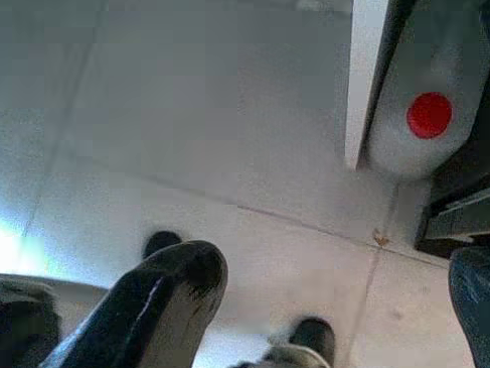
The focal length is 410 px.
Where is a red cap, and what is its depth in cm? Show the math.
Position in the image: (429, 114)
Edges: (418, 137), (440, 93)
Span in the image = sqrt((440 - 418)^2 + (137 - 93)^2) = 49 px
True span: about 5.5 cm
Distance = focal length * true span / span in the image = 410 * 5.5 / 49 = 46.0 cm
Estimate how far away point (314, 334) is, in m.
0.594
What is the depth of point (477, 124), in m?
0.469
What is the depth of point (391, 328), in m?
0.622
